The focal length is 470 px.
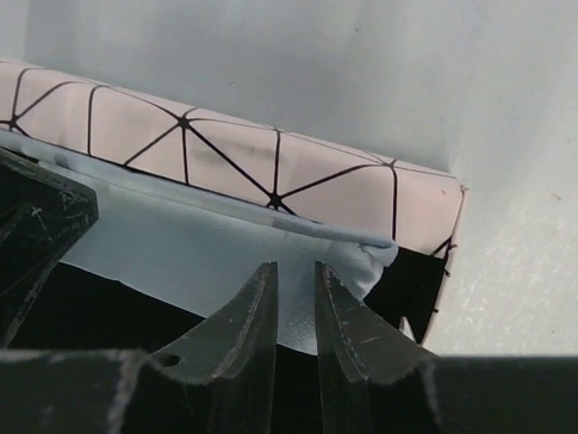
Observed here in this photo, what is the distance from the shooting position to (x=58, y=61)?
171 mm

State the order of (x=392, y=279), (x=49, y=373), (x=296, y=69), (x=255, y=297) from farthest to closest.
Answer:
(x=296, y=69) → (x=392, y=279) → (x=255, y=297) → (x=49, y=373)

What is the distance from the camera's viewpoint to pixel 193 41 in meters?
0.161

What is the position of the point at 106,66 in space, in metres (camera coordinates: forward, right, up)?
(0.168, -0.065, 0.054)

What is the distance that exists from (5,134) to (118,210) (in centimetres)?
4.0

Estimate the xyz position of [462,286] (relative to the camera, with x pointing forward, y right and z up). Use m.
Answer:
(0.159, 0.060, -0.024)

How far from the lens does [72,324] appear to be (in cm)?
16.5

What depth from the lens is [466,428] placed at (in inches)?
1.21

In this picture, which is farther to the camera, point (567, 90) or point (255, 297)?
point (567, 90)

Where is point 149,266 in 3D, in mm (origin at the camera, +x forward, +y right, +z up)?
(159, -47, -17)

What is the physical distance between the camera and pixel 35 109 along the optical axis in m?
0.144

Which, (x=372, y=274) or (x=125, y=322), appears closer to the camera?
(x=372, y=274)

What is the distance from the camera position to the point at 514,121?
146 mm

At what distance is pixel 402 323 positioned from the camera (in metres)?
0.133

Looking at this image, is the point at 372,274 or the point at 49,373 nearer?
the point at 49,373

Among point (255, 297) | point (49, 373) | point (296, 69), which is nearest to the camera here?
point (49, 373)

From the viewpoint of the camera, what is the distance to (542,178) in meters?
0.147

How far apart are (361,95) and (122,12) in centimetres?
8.9

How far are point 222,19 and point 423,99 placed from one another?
72 mm

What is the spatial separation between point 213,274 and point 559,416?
13.1cm

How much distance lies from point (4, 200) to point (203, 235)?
0.057m

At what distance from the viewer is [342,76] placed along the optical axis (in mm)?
153

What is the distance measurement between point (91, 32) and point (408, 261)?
135 mm
